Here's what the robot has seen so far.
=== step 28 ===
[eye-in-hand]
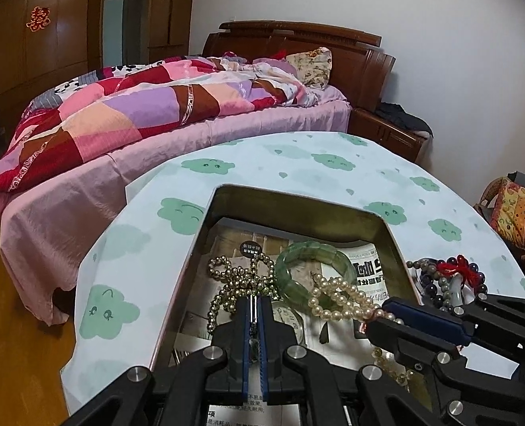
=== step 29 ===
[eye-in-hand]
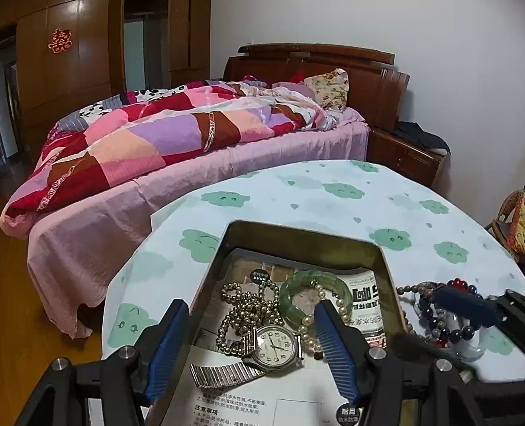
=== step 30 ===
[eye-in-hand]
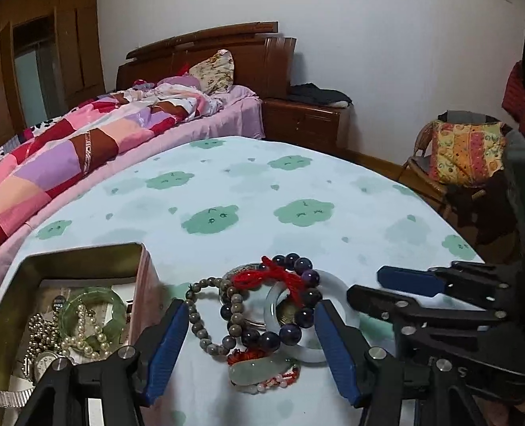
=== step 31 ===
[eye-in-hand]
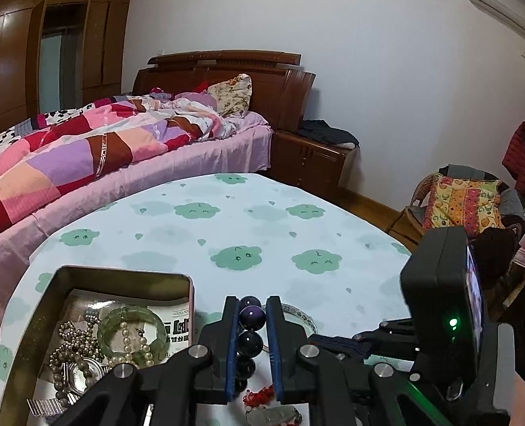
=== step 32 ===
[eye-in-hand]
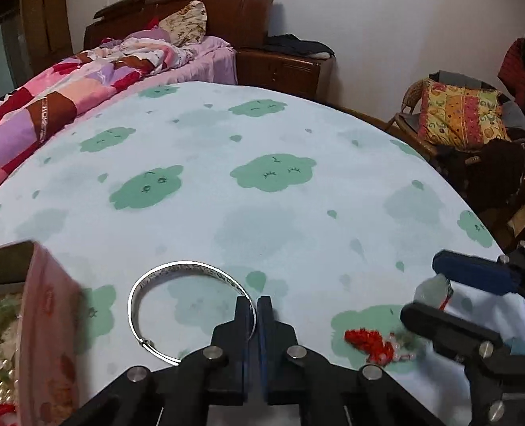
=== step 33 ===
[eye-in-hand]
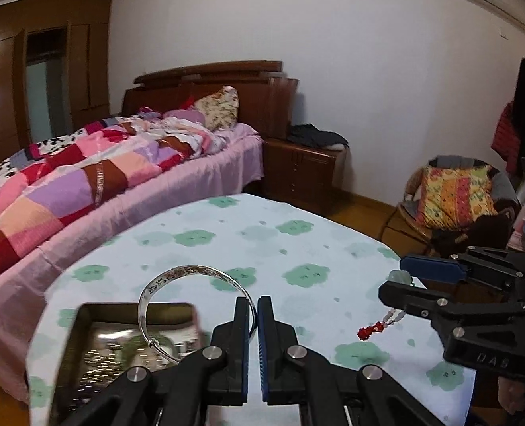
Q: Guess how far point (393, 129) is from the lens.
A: approximately 1540 mm
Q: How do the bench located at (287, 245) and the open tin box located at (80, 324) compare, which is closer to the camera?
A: the open tin box
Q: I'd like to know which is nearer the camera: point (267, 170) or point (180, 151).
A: point (180, 151)
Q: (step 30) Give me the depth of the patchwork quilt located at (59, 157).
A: approximately 630 mm
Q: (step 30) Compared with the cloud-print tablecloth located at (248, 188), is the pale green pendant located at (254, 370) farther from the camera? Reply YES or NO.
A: NO
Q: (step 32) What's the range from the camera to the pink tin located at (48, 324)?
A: approximately 77 mm
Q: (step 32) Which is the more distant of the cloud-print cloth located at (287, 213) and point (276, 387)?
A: the cloud-print cloth located at (287, 213)
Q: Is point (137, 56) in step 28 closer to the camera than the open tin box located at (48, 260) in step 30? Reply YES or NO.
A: NO
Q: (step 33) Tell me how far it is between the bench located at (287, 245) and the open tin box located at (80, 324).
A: approximately 331 mm
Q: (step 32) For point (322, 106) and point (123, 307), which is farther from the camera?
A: point (322, 106)
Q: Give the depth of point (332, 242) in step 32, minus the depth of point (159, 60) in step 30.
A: -1687 mm
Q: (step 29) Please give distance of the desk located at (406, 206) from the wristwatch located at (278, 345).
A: approximately 325 mm
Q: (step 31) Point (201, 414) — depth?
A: approximately 136 mm
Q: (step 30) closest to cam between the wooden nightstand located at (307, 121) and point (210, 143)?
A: point (210, 143)
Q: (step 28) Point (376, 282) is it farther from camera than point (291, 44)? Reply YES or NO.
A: NO
